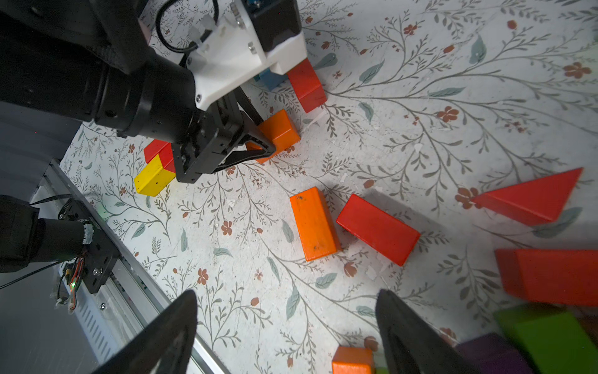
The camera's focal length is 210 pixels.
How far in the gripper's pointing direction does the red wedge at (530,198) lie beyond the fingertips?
61 mm

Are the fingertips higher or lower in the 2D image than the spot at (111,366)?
higher

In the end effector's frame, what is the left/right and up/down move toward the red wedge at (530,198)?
right by 162 mm / up by 16 mm

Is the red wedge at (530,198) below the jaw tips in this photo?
no

